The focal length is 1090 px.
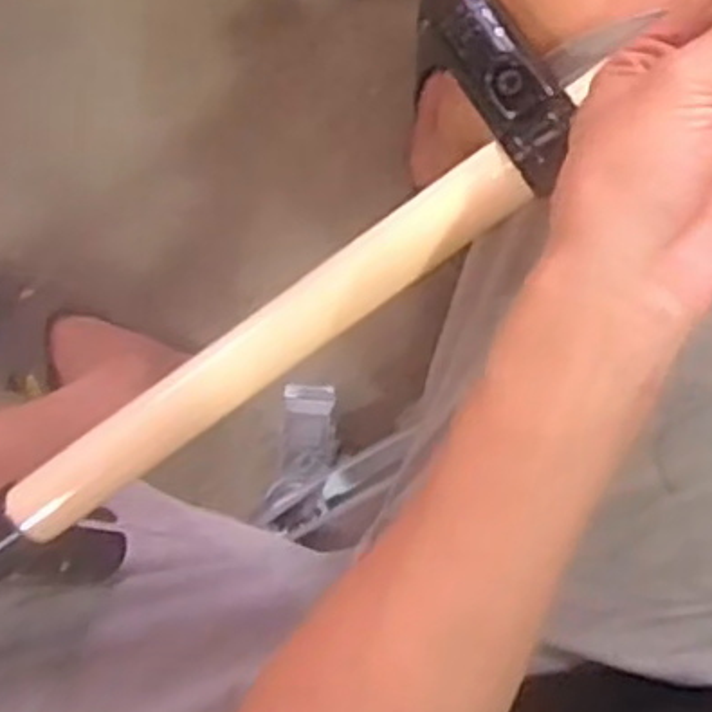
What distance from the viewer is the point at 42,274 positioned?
991 mm

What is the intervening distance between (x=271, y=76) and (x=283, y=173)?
85 mm

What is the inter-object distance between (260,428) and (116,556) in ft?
1.538

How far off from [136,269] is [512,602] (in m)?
0.692

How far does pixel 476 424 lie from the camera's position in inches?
13.60

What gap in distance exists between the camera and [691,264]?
0.332 metres

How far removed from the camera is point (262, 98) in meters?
0.949

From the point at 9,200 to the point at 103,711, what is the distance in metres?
0.612

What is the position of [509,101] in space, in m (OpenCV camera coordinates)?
(0.059, -0.098, 0.412)

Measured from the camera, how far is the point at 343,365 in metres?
0.986

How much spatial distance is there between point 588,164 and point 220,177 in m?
0.670

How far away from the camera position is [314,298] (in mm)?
436

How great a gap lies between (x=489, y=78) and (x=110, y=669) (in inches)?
12.54

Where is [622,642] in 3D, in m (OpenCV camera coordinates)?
(0.108, 0.115, 0.437)

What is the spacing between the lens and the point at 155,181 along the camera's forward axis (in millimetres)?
983

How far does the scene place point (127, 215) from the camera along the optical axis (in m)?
0.990

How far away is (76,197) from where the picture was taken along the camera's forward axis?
3.287 ft

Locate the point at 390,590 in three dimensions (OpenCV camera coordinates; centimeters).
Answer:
(1.2, 7.4, 35.1)
